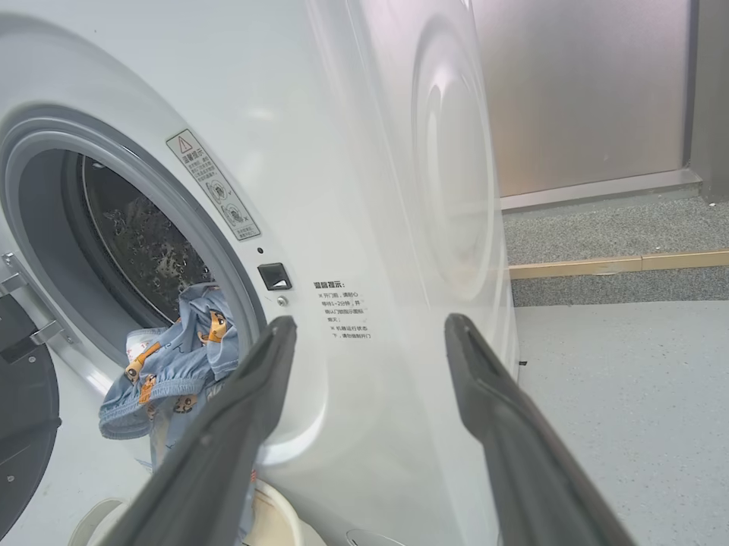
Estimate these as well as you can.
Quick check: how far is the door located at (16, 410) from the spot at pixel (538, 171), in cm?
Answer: 120.5 cm
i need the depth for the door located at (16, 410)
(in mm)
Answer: 457 mm
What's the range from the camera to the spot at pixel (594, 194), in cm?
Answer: 98.8 cm
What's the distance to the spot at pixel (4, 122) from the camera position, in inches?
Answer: 12.6 in
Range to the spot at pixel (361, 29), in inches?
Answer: 8.3 in
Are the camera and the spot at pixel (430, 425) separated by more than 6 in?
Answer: Yes
